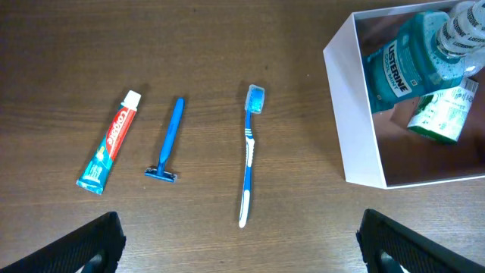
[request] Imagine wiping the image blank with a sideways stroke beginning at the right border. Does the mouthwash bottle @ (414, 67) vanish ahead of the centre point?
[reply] Yes.
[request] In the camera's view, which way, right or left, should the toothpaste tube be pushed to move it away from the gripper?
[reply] Left.
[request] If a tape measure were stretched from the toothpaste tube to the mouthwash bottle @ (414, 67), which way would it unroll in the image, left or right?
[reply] Right.
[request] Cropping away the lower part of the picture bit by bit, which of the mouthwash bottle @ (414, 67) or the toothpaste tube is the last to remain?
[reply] The mouthwash bottle.
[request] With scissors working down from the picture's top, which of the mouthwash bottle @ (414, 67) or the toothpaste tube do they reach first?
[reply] The mouthwash bottle.
